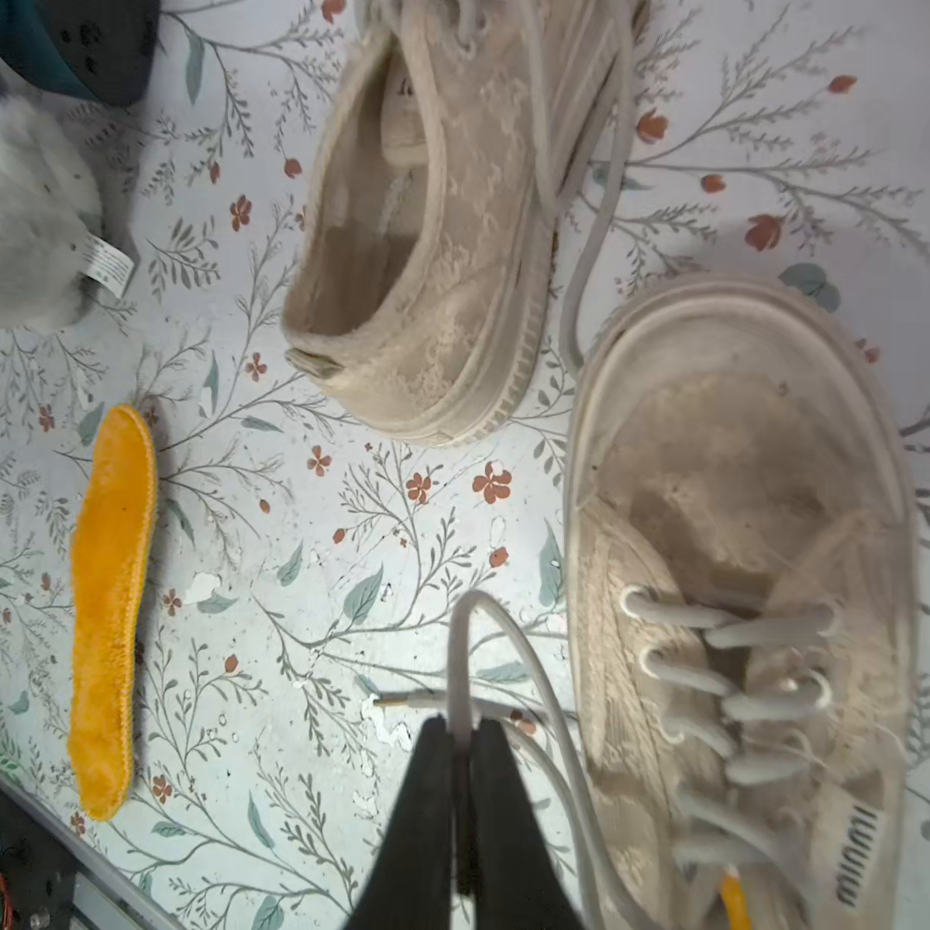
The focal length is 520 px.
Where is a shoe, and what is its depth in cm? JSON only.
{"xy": [471, 98], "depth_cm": 14.5}
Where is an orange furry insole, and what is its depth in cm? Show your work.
Position in the image: (115, 525)
Endpoints: (88, 814), (124, 404)
Size in pixels = √((124 − 88)² + (814 − 404)²) = 412 px
True size ≈ 23.5 cm
Distance = focal length × true size / size in pixels = 520 × 23.5 / 412 = 29.7 cm
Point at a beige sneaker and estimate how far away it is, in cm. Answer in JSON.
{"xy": [740, 492], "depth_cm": 14.6}
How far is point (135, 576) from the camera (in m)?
0.292
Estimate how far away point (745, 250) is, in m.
0.182
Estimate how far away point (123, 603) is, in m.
0.293
